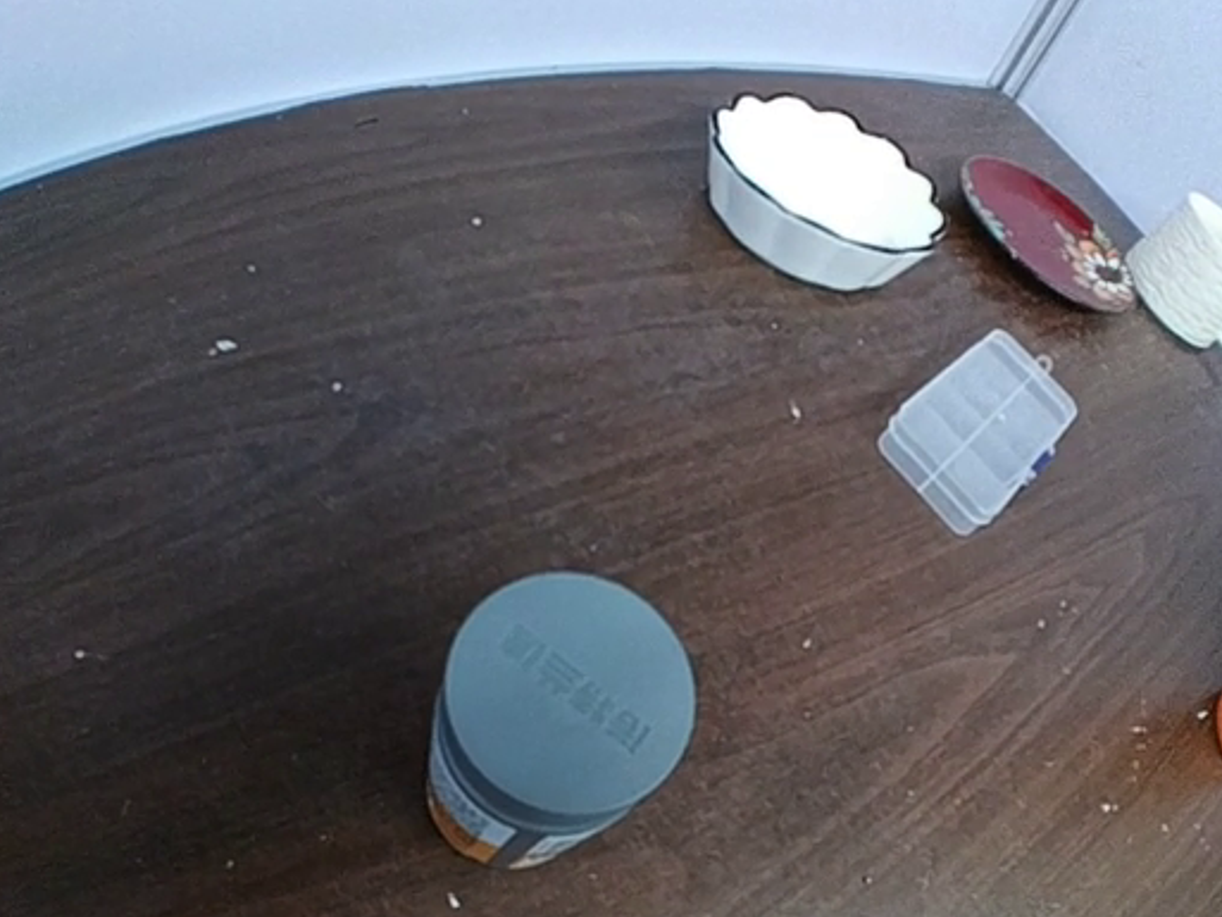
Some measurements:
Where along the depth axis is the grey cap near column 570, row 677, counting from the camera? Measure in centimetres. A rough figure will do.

16

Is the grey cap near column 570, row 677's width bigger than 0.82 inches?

yes

